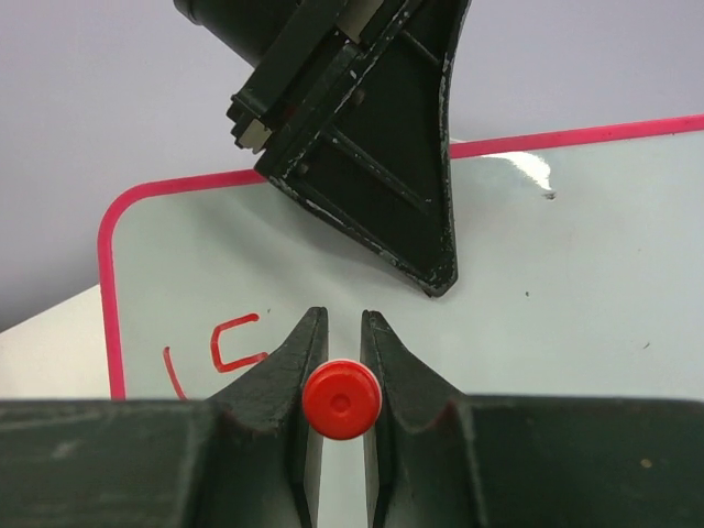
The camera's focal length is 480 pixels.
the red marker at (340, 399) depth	3.0 in.
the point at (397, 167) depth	6.5 in.
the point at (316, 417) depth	3.0 in.
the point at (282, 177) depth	6.1 in.
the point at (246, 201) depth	7.8 in.
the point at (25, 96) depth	20.8 in.
